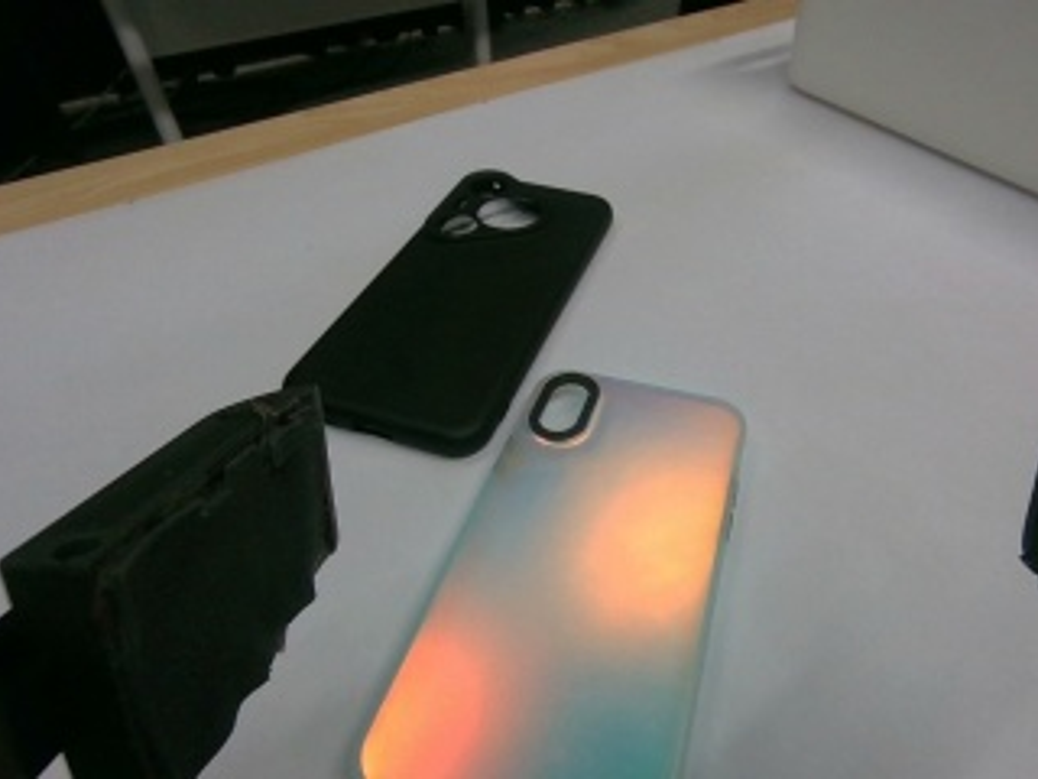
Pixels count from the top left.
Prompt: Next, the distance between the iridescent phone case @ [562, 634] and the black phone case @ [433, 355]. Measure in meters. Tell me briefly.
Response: Close to 0.115 m.

